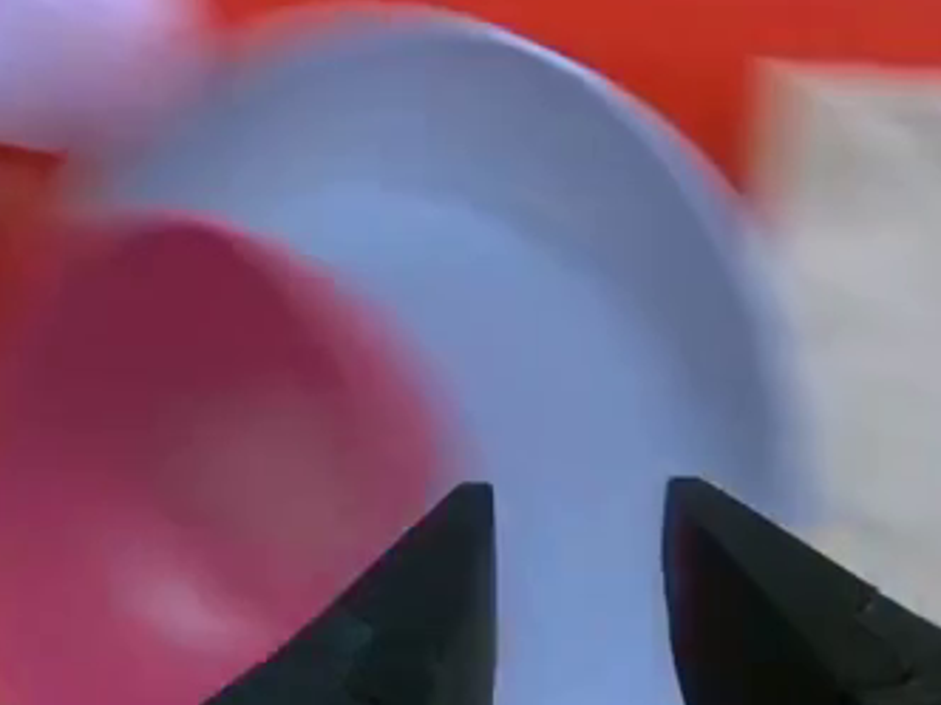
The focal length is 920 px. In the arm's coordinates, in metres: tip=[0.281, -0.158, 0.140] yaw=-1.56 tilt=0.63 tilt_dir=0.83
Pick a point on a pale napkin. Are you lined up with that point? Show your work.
Pale napkin: pixel (908, 157)
Going straight down, the gripper lands at: (788, 463)
Error right in the image ~ 0.028 m
Error up in the image ~ 0.076 m
Image right, in the arm's axes = (cos(yaw), sin(yaw)) = (cos(-1.56), sin(-1.56)) = (0.011, -1.000)
Image up, in the arm's axes = (-sin(yaw), cos(yaw)) = (1.000, 0.011)
Move = error right * image right + error up * image up = 0.028 * (0.011, -1.000) + 0.076 * (1.000, 0.011) = (0.076, -0.027) m
New position = tip + move = (0.281, -0.158) + (0.076, -0.027) = (0.357, -0.185) m
Length of the move = sqrt(0.076**2 + (-0.027)**2) = 0.081 m
Lined up (within 0.02 m)? 0.081 >= 0.02, so no
